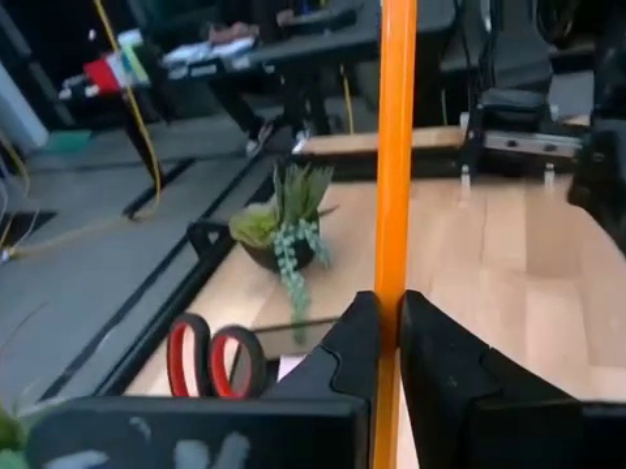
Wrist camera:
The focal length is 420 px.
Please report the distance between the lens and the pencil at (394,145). 3.7 inches
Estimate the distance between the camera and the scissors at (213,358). 10.0 inches
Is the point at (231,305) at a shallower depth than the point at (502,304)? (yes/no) no
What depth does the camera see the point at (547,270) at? 16.5 inches
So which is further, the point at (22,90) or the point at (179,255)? the point at (22,90)
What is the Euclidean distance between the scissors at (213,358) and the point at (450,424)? 8.4 inches
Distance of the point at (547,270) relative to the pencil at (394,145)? 15.7 inches
